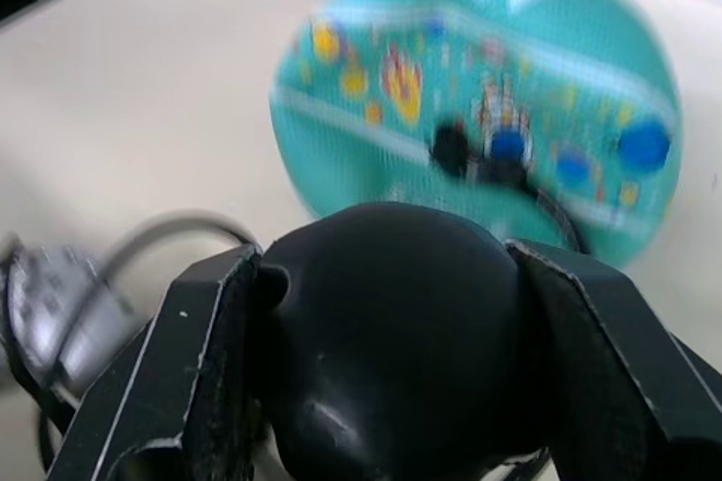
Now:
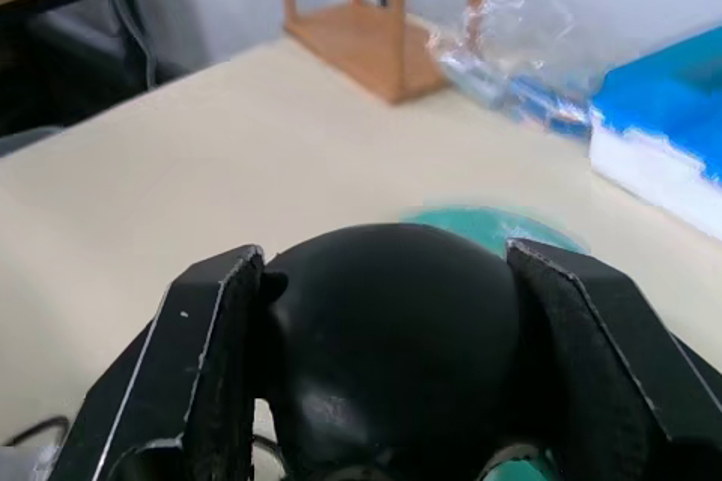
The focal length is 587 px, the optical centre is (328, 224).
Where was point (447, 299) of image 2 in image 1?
on the gripper
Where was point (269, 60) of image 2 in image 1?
out of view
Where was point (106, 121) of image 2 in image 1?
out of view
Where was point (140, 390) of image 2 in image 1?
on the gripper
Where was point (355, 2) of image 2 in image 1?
out of view
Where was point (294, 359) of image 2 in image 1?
on the gripper
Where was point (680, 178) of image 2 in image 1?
out of view
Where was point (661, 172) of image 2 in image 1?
out of view
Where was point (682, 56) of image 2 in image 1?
out of view
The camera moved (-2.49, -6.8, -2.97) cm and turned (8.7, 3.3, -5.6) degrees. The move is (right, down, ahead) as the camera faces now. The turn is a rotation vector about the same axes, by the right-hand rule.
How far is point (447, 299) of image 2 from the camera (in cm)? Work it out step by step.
Match in image 1: it moves with the camera, so can't triangulate
Estimated depth ≈ 7.8 cm
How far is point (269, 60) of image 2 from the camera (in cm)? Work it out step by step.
Match in image 1: out of view, so can't triangulate
Estimated depth ≈ 82.5 cm
